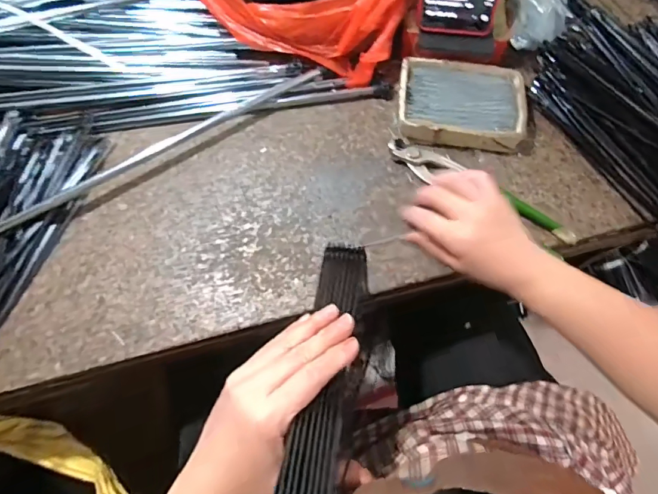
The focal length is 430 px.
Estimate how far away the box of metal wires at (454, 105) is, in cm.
45.4
